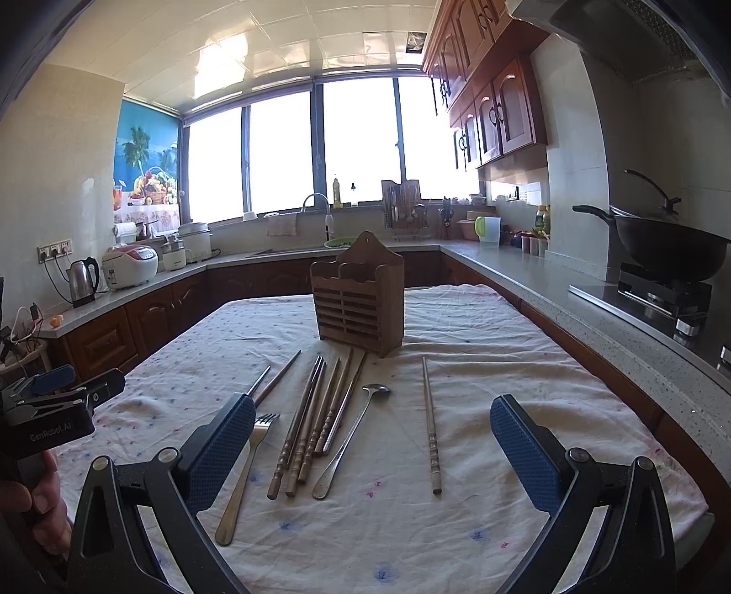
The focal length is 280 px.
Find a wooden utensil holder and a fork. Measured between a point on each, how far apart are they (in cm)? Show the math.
Wooden utensil holder: pixel (359, 299), depth ≈ 42.3 cm
Fork: pixel (249, 466), depth ≈ 22.0 cm
Offset across the image ≈ 19.1 cm
Depth offset = 42.3 − 22.0 = 20.3 cm
Distance = √(offset across the image² + depth offset²) = √(19.1² + 20.3²) = 27.9 cm
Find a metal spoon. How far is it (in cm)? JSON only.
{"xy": [325, 481], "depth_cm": 20.9}
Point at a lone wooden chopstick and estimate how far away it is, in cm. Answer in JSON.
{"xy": [431, 430], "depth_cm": 26.2}
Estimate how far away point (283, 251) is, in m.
1.999
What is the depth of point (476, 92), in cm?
109.0
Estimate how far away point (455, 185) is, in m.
1.963
